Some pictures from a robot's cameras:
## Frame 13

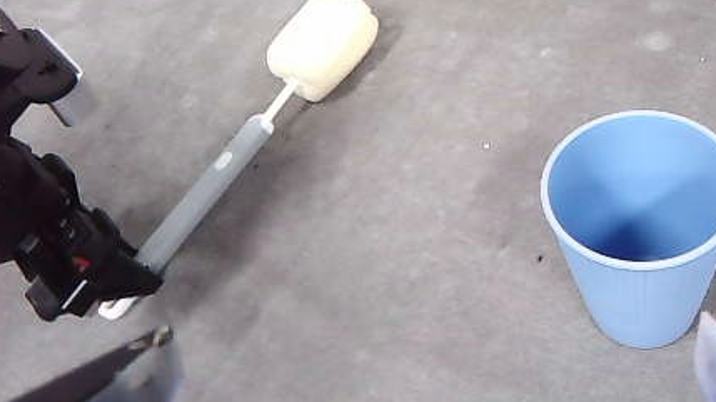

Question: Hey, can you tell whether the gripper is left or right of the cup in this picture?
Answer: Left.

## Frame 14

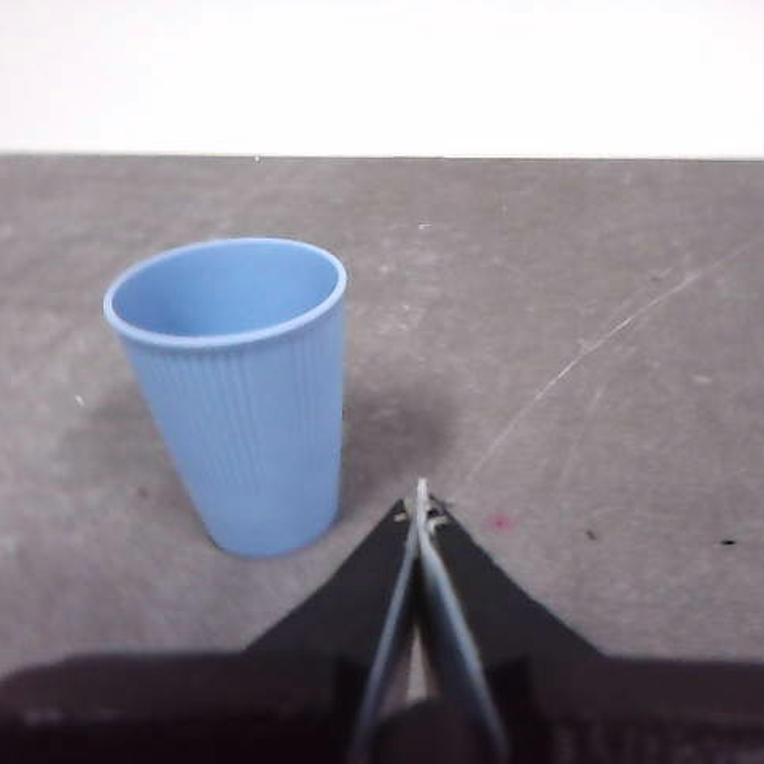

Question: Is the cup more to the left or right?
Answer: Left.

